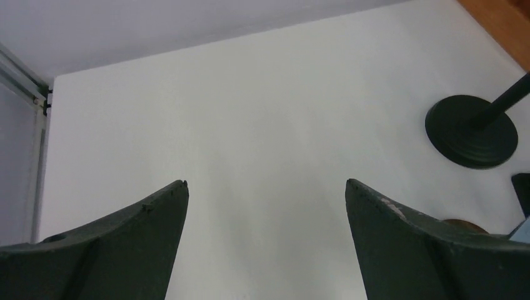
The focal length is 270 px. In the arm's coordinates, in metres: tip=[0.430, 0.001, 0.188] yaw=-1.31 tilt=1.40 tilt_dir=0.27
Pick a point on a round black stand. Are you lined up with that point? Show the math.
Round black stand: pixel (470, 127)
Where the gripper would land if it went straight down: (275, 245)
Gap right in the image ≈ 0.259 m
Gap up in the image ≈ 0.142 m
Image right, in the arm's axes = (cos(yaw), sin(yaw)) = (cos(-1.31), sin(-1.31)) = (0.258, -0.966)
Image up, in the arm's axes = (-sin(yaw), cos(yaw)) = (0.966, 0.258)
Move = gap right × image right + gap up × image up = 0.259 × (0.258, -0.966) + 0.142 × (0.966, 0.258) = (0.204, -0.214) m
New position = tip + move = (0.430, 0.001) + (0.204, -0.214) = (0.634, -0.213) m
Length of the move = √(0.204² + (-0.214)²) = 0.296 m
Lined up (within 0.02 m)? 0.296 ≥ 0.02, so no
